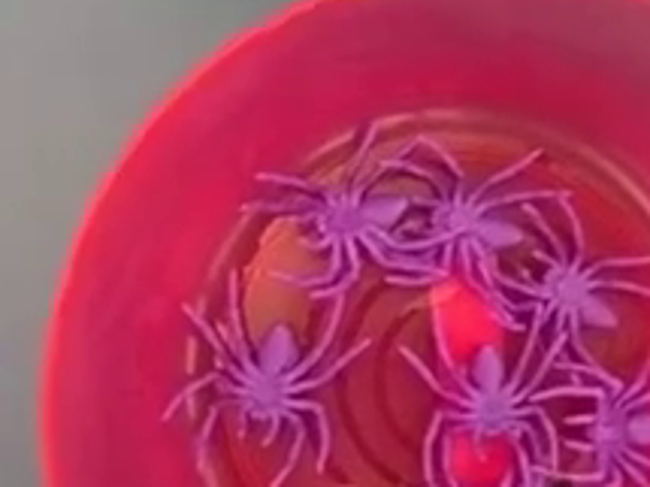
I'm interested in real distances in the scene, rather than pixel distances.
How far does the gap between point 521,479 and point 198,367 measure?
2.26 inches

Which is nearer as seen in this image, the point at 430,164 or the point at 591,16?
the point at 591,16

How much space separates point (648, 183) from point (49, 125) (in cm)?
9.8

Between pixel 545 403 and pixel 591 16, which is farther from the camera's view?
pixel 545 403

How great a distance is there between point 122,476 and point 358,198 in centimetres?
5.7

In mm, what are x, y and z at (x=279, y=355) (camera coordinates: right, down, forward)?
(-7, 18, 164)

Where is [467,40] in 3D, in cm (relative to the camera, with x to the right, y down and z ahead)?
(2.0, -2.9, 14.0)

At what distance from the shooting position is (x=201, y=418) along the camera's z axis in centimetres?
16.1

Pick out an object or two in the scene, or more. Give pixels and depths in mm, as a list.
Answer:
- pink bowl (134, 240): 136 mm

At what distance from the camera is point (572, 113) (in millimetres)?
155

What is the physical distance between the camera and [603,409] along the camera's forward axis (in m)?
0.17

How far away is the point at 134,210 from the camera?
0.13m

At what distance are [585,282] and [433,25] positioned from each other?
0.06 m

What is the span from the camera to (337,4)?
122 mm

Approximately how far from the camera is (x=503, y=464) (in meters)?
0.17

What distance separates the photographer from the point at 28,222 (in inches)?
6.78

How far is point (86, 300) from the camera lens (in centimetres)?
12.8
